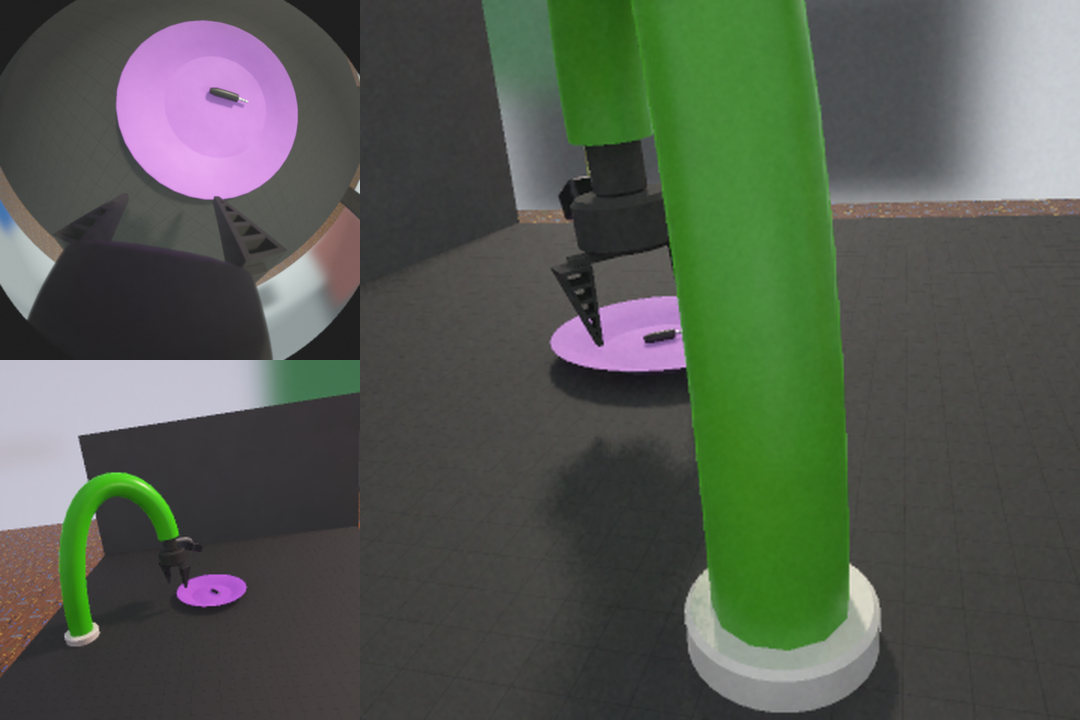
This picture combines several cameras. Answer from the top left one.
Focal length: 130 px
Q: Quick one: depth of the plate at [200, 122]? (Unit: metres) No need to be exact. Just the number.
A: 0.13
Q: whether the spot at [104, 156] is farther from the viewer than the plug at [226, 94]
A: Yes
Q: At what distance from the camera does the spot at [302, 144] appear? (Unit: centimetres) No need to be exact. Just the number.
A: 14
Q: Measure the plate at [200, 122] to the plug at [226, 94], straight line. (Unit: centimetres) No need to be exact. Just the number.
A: 4
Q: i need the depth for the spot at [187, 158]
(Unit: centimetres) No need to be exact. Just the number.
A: 14
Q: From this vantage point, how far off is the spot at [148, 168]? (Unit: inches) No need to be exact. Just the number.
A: 5
